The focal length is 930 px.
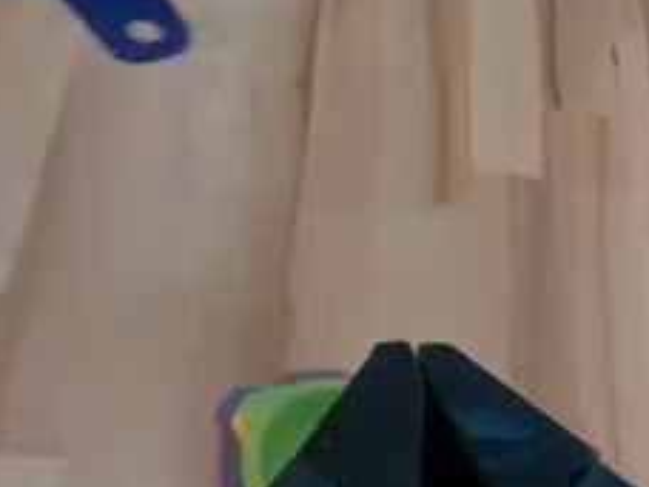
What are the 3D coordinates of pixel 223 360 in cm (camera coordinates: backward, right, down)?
(-44.5, -4.9, 5.6)

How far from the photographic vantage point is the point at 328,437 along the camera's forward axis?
0.260 feet

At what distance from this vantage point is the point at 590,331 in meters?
0.47

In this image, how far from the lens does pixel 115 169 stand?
49.7 centimetres

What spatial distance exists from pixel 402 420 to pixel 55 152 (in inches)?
17.66

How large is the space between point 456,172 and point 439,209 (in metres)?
0.03

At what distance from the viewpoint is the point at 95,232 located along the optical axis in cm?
47.5

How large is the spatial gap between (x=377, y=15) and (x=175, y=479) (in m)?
0.31

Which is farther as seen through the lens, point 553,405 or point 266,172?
point 266,172

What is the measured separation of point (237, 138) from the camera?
513 millimetres

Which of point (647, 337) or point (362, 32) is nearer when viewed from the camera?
point (647, 337)

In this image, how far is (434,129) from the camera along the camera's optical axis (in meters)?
0.53

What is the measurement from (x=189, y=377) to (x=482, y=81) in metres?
0.25

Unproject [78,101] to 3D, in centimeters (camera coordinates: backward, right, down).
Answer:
(-51.7, -13.9, -8.0)

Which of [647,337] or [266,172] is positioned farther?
[266,172]

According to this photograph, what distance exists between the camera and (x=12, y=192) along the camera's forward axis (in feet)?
1.59

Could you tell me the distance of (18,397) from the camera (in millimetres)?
428

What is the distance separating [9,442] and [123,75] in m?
0.22

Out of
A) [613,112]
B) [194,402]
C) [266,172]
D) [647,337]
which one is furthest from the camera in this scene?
[613,112]

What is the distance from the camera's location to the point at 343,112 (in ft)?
1.73

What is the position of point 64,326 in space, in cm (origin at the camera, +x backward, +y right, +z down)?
(-44.8, -12.6, 4.0)

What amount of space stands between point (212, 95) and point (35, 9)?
124 millimetres

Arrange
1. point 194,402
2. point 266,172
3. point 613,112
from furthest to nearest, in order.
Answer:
1. point 613,112
2. point 266,172
3. point 194,402
